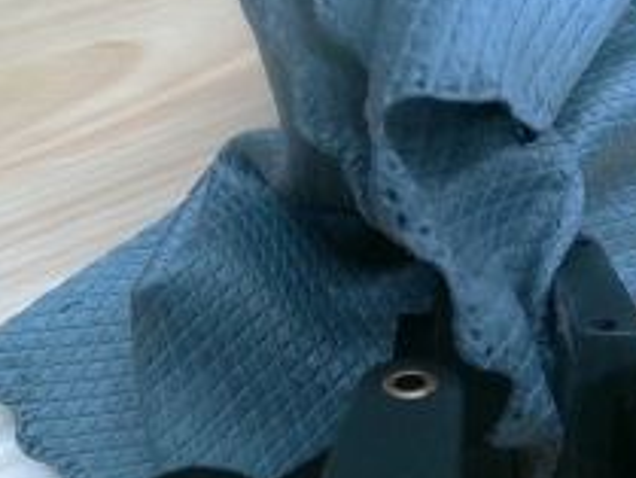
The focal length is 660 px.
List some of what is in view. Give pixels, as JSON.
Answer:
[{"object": "grey quilted cloth", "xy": [518, 108]}]

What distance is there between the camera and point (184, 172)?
6.07 inches

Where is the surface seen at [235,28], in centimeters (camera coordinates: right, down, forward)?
(-2.0, -5.4, 17.7)

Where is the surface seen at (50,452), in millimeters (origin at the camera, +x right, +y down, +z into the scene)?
(-38, 31, 105)

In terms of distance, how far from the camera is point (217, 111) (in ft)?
0.54

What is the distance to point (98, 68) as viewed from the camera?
169 mm

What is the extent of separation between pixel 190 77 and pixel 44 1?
0.144 ft

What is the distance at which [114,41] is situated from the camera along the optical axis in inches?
6.86

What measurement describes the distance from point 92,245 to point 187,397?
0.06 meters

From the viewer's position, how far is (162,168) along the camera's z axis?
6.09 inches

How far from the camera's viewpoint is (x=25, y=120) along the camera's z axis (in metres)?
0.16

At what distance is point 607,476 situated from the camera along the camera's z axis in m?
0.07

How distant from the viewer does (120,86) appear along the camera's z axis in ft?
0.55
